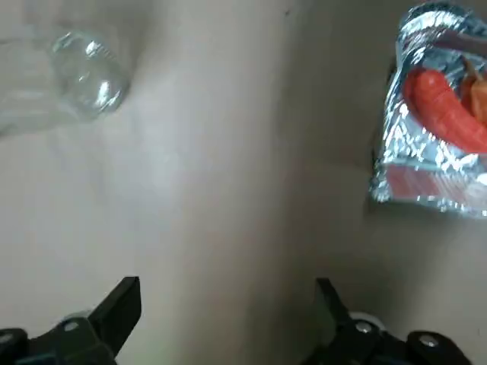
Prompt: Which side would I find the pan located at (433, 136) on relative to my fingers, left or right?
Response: From what I can see, right.

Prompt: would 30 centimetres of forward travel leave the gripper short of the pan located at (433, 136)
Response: nope

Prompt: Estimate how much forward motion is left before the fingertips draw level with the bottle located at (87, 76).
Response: 14.8 centimetres more.

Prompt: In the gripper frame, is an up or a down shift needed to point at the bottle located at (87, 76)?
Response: Move the gripper up.

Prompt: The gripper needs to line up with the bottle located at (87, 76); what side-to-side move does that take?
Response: Estimate: 14.8 centimetres left.

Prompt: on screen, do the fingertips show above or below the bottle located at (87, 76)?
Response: The fingertips appear below the bottle located at (87, 76) in the image.

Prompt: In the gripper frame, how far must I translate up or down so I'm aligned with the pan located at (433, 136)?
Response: Estimate: 8.3 centimetres up.

